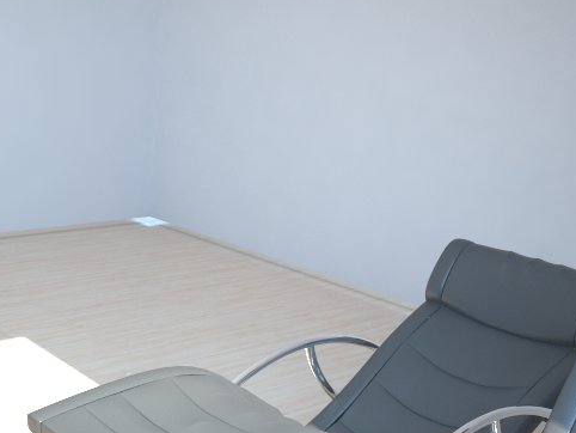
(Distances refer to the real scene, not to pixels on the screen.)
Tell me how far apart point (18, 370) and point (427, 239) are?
102 inches

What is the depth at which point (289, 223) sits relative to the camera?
7.19 m

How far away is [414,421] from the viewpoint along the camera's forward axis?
358 centimetres

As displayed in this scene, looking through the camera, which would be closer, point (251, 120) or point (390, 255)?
point (390, 255)

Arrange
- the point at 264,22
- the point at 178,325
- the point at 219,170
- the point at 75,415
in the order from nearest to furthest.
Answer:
the point at 75,415 → the point at 178,325 → the point at 264,22 → the point at 219,170

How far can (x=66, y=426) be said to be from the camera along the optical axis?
273 cm

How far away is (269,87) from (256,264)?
47.7 inches

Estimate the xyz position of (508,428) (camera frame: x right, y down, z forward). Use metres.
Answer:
(0.69, 0.67, 3.36)

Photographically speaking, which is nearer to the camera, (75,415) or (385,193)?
(75,415)

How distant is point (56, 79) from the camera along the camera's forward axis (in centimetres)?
746

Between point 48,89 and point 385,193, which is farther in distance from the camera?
point 48,89

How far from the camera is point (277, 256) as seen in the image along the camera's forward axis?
730 centimetres

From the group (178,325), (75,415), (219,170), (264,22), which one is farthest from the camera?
(219,170)

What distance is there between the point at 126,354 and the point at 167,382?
232 centimetres

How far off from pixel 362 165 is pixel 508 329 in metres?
3.00

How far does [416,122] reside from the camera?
6.34 metres

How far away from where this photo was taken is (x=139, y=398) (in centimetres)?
292

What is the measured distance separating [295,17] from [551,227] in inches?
90.6

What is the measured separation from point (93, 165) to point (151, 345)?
2.68 meters

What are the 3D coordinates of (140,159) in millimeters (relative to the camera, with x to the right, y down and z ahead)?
(-1135, -437, 8129)

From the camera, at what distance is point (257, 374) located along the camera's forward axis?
5171mm

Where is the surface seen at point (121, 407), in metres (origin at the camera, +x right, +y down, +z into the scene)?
(-0.45, 0.51, 2.85)

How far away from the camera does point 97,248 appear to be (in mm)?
7352
